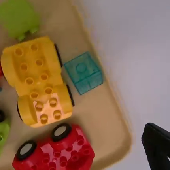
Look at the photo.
The distance from the fingertips to the green brick located at 18,15 is 0.12 m.
From the viewpoint of this photo, the teal translucent brick located at 84,72 is 0.18 m away.
The side of the gripper that the teal translucent brick located at 84,72 is on is the right.
